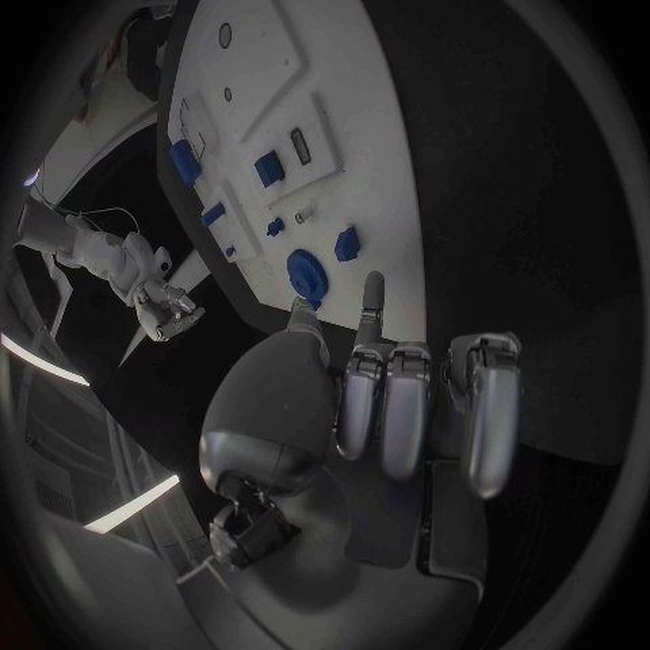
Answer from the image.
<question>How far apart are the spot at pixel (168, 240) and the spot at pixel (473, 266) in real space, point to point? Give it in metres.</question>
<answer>~1.871 m</answer>
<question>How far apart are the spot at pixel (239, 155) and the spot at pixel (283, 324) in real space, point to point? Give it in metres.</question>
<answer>~0.331 m</answer>
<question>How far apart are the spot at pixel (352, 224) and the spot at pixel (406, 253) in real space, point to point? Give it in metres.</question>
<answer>~0.051 m</answer>
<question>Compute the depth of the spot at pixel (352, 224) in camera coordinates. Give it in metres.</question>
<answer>Approximately 0.153 m.</answer>
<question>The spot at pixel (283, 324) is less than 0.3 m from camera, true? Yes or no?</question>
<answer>No.</answer>
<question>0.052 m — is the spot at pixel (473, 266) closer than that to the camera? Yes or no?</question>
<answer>No.</answer>
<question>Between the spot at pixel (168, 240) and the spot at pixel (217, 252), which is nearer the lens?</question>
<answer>That's the spot at pixel (217, 252).</answer>
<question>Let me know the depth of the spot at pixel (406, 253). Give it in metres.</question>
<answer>It's 0.139 m away.</answer>
